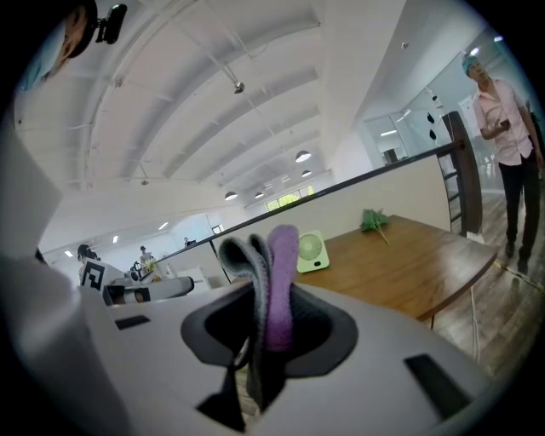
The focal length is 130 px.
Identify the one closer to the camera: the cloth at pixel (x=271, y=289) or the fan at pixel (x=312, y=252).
The cloth, by the look of it.
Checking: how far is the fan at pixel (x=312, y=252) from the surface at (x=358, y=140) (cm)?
Looks like 359.1 cm.
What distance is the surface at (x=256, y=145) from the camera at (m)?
Approximately 4.199 m.
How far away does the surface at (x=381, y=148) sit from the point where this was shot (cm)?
The depth is 260.9 cm.
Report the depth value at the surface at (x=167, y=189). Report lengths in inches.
It's roughly 159.3 in from the lens.
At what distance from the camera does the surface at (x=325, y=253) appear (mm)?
479 mm or so.
